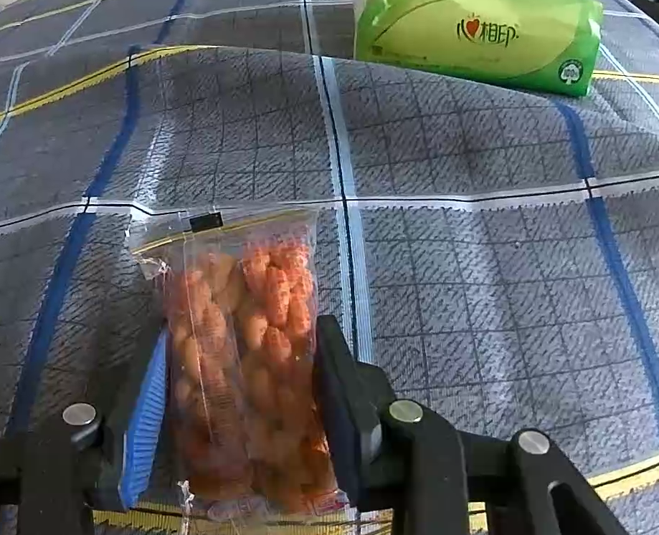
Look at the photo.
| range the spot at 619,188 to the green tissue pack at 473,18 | 10 cm. |
